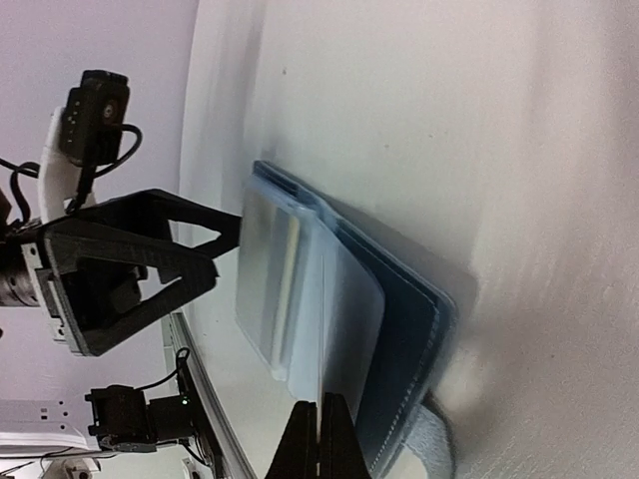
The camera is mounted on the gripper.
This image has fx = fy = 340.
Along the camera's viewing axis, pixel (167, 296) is 14.5 centimetres out.
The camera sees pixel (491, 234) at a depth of 7.9 centimetres.
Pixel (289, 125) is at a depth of 16.8 centimetres.
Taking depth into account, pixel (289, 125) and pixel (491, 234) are 12.1 centimetres apart.
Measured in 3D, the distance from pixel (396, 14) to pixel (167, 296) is 14.8 centimetres.
